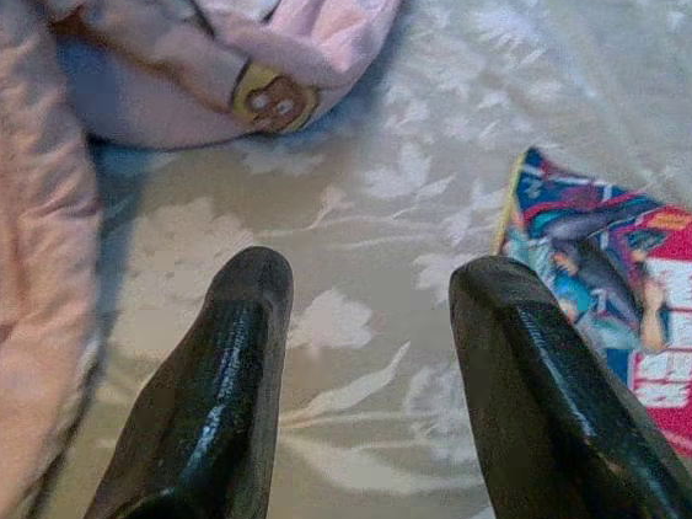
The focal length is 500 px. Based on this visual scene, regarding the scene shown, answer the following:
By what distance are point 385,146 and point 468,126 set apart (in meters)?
0.084

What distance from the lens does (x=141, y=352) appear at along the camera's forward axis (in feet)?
0.893

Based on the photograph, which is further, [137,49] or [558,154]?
[558,154]

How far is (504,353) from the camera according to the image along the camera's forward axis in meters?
0.072

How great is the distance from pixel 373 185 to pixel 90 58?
0.203 metres

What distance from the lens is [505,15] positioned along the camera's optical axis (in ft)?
1.780

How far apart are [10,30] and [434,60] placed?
352mm

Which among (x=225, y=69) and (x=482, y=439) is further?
(x=225, y=69)

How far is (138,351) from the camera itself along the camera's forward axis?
0.893ft

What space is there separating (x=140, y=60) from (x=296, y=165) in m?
0.126

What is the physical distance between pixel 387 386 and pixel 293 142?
0.205 m

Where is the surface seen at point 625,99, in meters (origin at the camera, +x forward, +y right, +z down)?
(0.480, 0.270, -0.155)

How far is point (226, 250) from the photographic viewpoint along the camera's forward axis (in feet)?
1.053

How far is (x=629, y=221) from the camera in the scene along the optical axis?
1.219ft

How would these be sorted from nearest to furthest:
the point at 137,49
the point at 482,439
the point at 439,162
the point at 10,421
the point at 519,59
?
1. the point at 482,439
2. the point at 10,421
3. the point at 137,49
4. the point at 439,162
5. the point at 519,59

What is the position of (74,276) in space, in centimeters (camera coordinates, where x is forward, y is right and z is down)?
(26.6, -14.7, 0.9)

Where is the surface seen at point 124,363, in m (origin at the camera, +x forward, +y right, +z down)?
(0.267, -0.120, 0.056)

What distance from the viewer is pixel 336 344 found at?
0.292 meters

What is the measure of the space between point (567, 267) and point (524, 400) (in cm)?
29.9

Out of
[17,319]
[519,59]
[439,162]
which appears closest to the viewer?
[17,319]

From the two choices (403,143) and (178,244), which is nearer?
(178,244)

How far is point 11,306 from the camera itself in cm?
26.0

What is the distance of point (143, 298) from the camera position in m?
0.291
